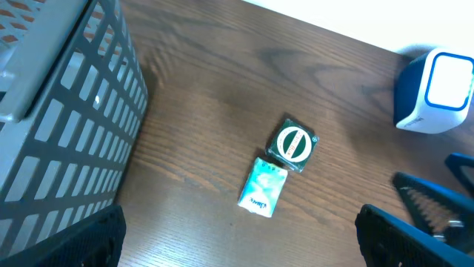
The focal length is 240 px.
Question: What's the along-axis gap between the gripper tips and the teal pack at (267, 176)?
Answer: 22 centimetres

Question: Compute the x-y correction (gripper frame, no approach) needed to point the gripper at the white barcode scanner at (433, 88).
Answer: 30 centimetres to the right; 3 centimetres down

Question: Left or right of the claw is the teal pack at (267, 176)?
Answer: Right

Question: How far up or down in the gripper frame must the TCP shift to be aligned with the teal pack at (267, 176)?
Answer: 14 centimetres down

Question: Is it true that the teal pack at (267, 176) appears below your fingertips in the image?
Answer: No

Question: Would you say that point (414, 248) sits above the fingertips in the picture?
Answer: No

